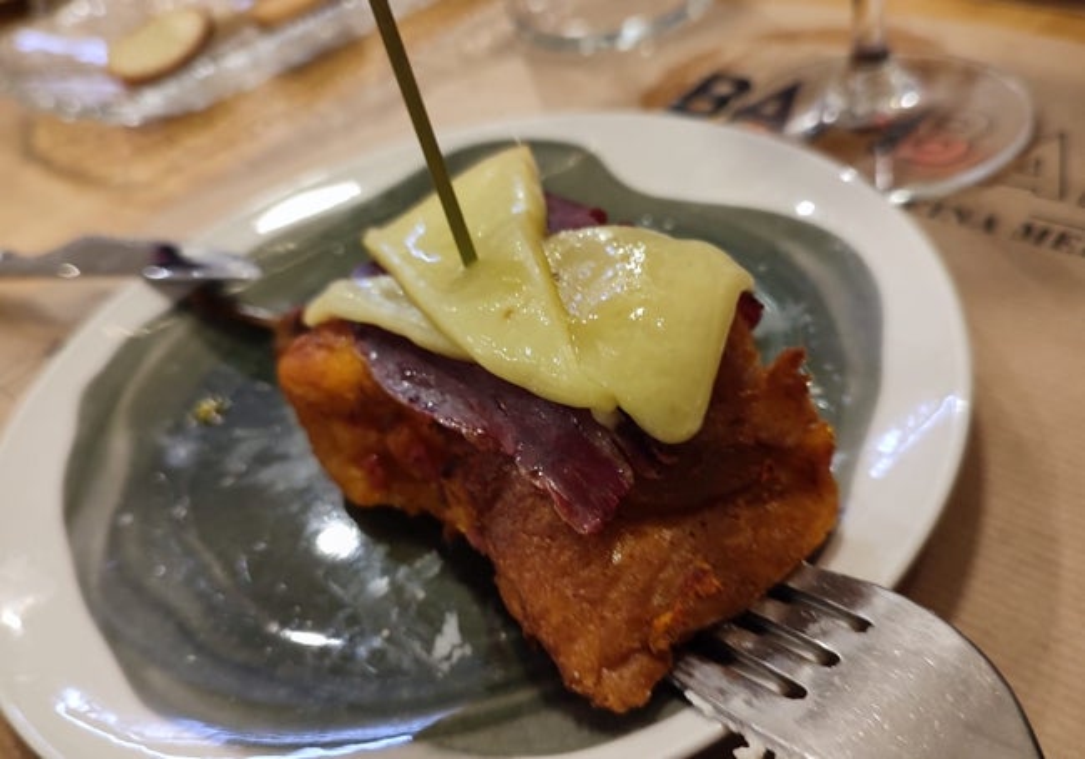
Give me the depth of the melted cheese slice near (553, 301). I need it in millimetres. Digits only. 256
width of the melted cheese slice near (553, 301)? I need it in millimetres. Digits only. 38
Jaw opening for the fried tomato bread near (618, 562)? I need it in millimetres. Digits only. 63
